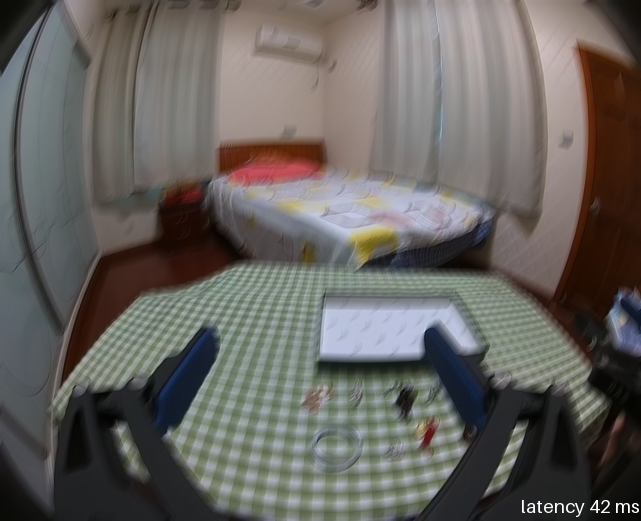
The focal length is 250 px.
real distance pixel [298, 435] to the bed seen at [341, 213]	3.0 feet
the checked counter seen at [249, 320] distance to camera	1.7 feet
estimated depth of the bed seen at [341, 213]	3.5 feet
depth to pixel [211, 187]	7.1 feet
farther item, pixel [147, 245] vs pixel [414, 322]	pixel [147, 245]
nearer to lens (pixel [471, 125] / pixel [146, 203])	pixel [471, 125]
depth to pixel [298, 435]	0.9 feet
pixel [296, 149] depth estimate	9.1 feet
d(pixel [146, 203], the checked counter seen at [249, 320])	7.4 feet
